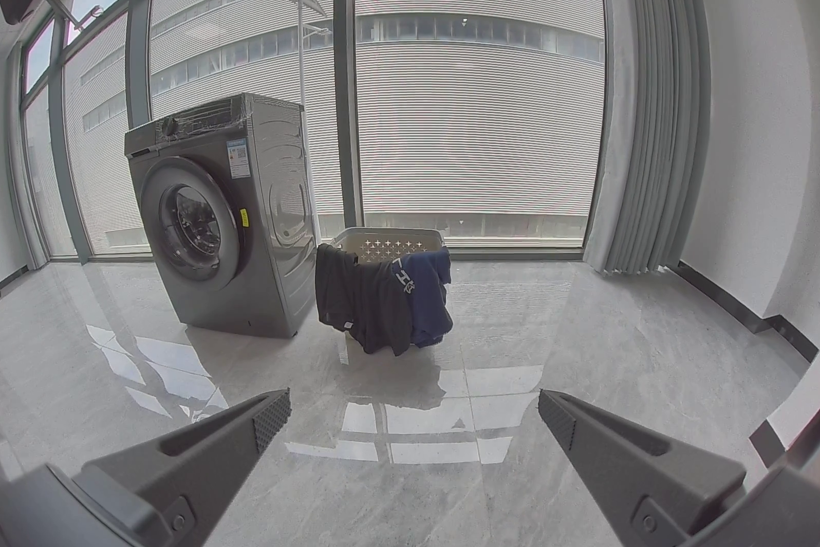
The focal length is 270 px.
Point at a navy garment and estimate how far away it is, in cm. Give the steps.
Location: (425, 271)
Edge pixels: (418, 252), (441, 340)
Size in pixels = √((441 − 418)² + (340 − 252)²) = 91 px
True size ≈ 27.5 cm
Distance from the camera = focal length × true size / size in pixels = 270 × 27.5 / 91 = 81.6 cm
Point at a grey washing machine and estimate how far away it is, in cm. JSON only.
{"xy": [220, 172], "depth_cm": 67.0}
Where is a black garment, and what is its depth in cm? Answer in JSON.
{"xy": [360, 298], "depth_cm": 79.7}
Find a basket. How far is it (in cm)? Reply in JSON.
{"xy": [374, 243], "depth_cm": 102.8}
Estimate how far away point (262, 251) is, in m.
0.775
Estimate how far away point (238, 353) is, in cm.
85.4
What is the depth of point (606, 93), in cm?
116.9
